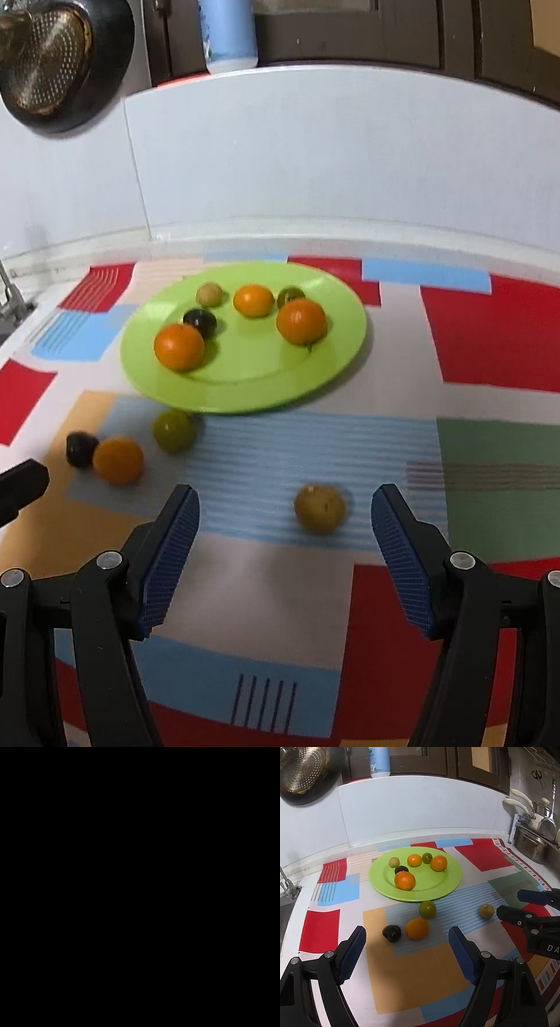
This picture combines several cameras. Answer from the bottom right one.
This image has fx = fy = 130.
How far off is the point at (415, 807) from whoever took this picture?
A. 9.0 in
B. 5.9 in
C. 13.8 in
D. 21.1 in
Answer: C
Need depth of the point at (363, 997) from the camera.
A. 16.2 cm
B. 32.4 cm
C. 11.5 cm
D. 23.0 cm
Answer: C
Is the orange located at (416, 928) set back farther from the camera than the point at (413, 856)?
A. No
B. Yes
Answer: A
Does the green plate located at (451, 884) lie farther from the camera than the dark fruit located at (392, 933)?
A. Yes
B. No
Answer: A
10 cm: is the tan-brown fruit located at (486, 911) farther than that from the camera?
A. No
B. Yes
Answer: B
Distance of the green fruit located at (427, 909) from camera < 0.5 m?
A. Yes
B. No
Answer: A
